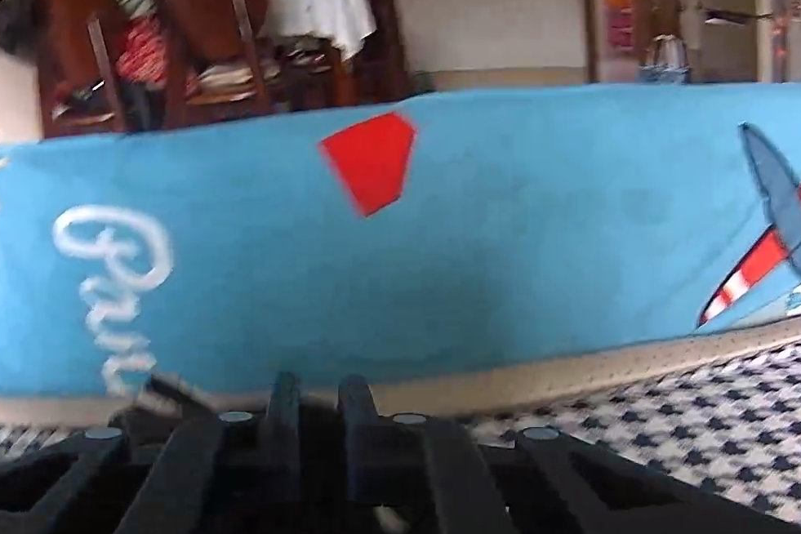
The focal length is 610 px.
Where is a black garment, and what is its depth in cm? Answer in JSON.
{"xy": [15, 16], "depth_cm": 151.8}
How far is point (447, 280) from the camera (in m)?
0.36
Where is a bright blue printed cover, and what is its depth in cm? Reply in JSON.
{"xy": [419, 237], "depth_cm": 36.4}
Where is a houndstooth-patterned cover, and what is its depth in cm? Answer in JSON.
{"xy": [795, 425], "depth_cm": 25.4}
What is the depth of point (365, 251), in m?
0.37
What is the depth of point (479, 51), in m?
3.65
